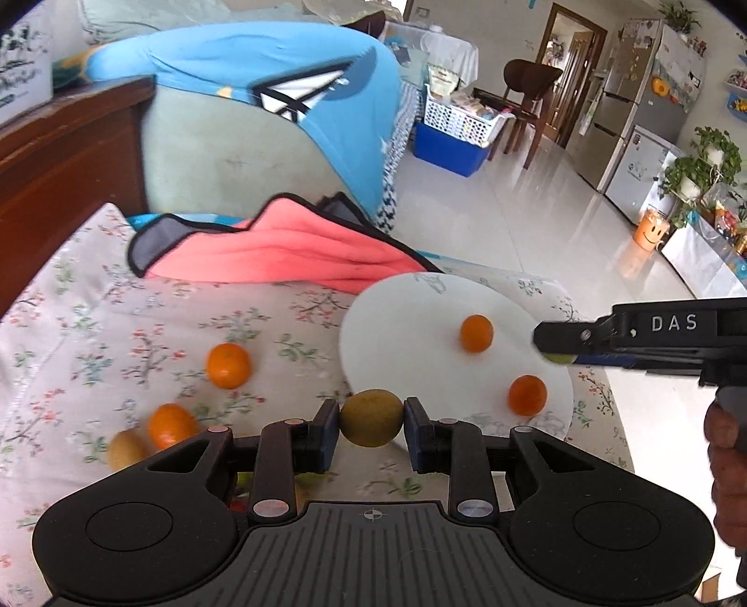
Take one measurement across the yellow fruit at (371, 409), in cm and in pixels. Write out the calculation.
True size ≈ 2.5 cm
Edges: (371, 389), (371, 447)
Size in the image = 447 - 389 = 58 px
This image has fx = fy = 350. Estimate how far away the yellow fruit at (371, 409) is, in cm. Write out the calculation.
Depth = focal length * true size / size in the image = 350 * 2.5 / 58 = 15.1 cm
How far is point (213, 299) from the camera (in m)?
0.285
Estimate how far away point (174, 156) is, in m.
0.348
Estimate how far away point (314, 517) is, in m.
0.057
